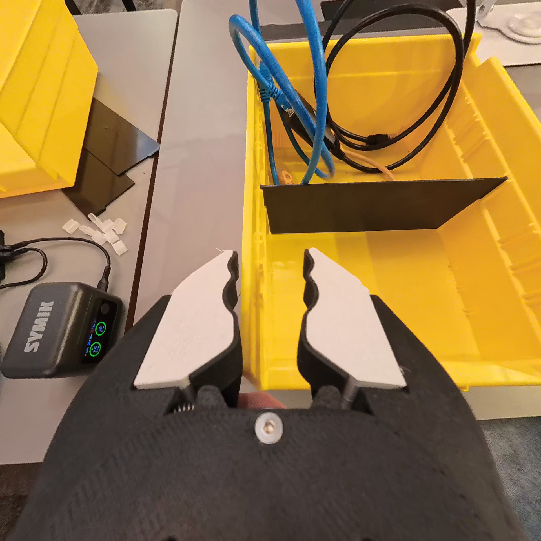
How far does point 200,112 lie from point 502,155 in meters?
0.357

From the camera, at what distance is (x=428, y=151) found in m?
0.261

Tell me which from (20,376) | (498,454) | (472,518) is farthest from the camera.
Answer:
(498,454)

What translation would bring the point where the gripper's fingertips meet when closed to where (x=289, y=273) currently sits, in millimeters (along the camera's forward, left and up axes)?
(93, -20, -13)

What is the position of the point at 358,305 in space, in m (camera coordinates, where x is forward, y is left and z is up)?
(0.086, -0.034, -0.013)

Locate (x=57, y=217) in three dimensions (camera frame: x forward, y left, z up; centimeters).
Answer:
(28.6, 26.8, 6.7)

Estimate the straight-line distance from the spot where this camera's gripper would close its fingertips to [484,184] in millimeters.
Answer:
188

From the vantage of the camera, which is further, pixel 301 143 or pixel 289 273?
pixel 301 143

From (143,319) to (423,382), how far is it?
0.090 m

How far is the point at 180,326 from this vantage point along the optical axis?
78 mm

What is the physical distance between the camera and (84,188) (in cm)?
30.1

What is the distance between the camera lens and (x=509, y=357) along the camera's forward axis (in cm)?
17.7

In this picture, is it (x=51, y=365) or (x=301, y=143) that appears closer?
(x=51, y=365)

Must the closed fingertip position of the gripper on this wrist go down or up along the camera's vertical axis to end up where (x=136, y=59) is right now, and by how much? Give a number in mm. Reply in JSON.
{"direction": "up", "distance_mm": 362}

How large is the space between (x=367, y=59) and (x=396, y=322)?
0.271m

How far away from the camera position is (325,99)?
0.129 m

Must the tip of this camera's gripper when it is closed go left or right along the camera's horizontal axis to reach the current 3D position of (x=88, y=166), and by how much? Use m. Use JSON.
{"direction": "left", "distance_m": 0.254}

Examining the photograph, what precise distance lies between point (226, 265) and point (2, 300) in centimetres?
30.7

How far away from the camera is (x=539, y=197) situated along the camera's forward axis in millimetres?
161

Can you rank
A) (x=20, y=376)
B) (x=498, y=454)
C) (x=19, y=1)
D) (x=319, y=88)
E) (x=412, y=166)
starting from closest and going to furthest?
(x=319, y=88) → (x=20, y=376) → (x=498, y=454) → (x=412, y=166) → (x=19, y=1)

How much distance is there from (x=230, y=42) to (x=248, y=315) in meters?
0.509

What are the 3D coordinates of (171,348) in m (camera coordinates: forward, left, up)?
(0.071, 0.031, -0.024)

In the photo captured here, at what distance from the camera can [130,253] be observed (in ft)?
0.872

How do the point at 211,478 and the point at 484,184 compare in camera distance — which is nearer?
the point at 211,478

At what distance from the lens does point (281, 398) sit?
0.197 meters

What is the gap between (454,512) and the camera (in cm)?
3.8
